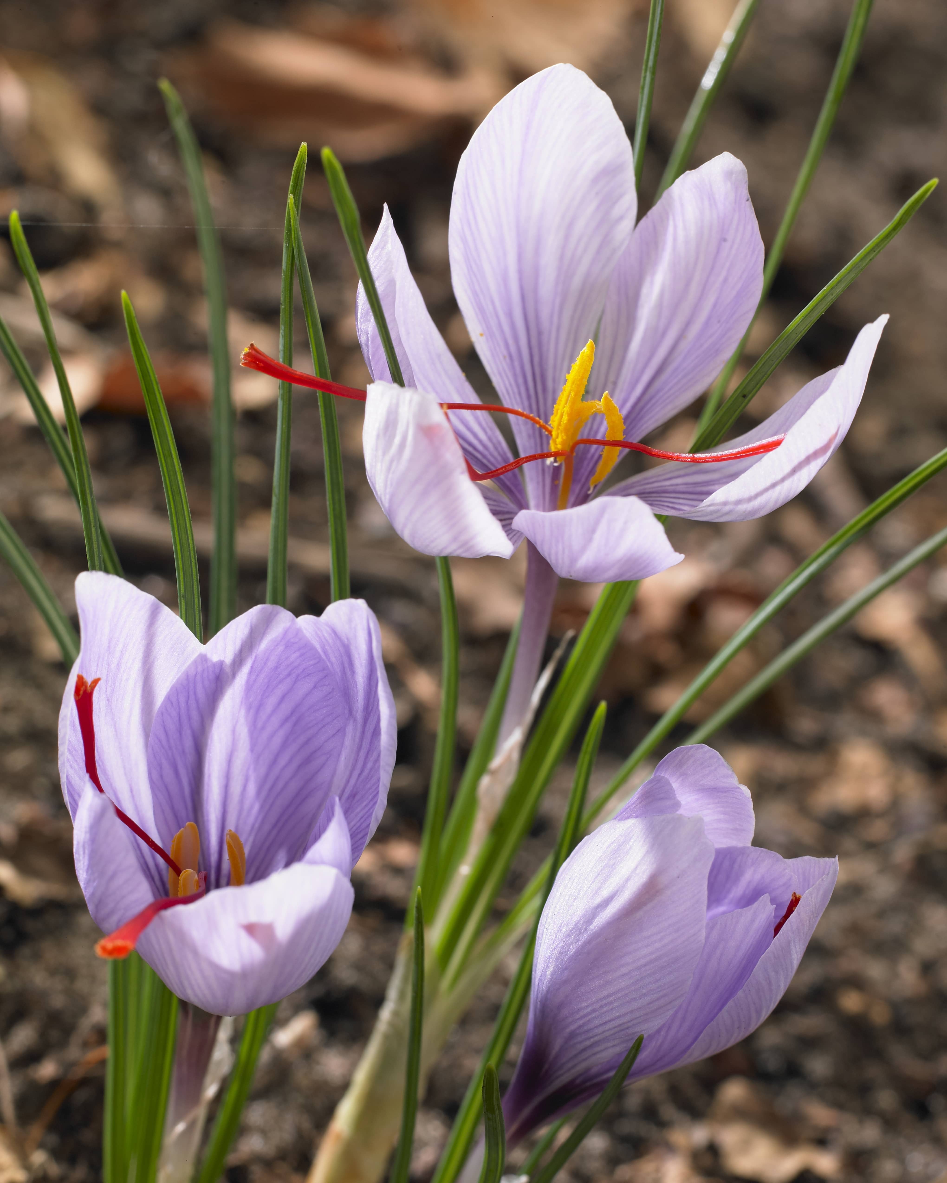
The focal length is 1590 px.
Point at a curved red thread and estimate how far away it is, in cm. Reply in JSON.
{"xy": [694, 454], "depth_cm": 15.6}
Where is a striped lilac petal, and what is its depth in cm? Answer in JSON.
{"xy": [539, 239], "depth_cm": 15.9}
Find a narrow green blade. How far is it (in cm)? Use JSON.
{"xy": [219, 367], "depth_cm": 19.6}
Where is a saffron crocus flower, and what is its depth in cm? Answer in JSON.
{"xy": [545, 331], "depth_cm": 16.8}
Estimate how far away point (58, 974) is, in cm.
22.8
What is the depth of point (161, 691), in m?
0.142
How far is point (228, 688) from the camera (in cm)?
14.3
